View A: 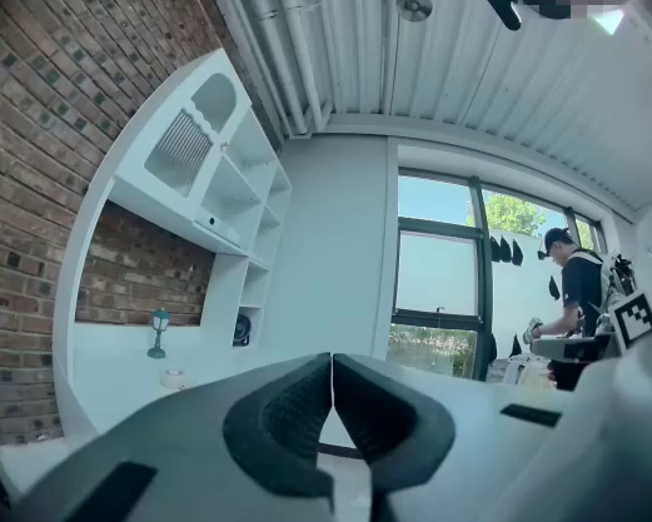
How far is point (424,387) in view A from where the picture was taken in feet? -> 0.2
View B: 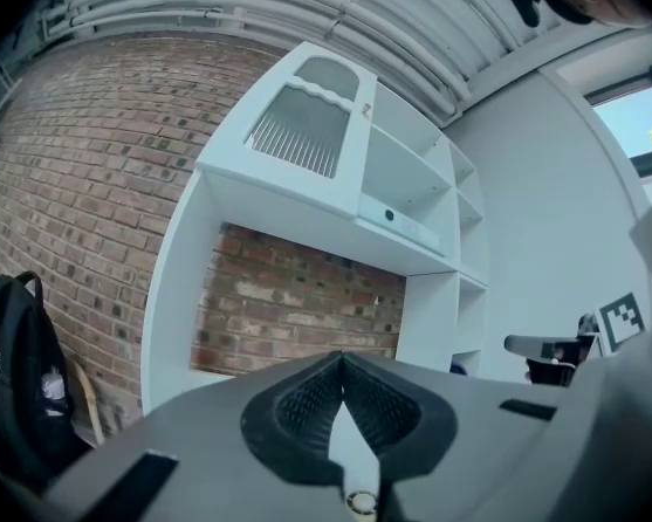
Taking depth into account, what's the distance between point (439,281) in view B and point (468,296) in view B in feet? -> 0.9
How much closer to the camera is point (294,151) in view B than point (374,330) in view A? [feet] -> 3.0
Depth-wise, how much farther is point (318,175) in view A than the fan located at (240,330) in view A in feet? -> 2.0
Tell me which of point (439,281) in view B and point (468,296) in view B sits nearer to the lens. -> point (439,281) in view B
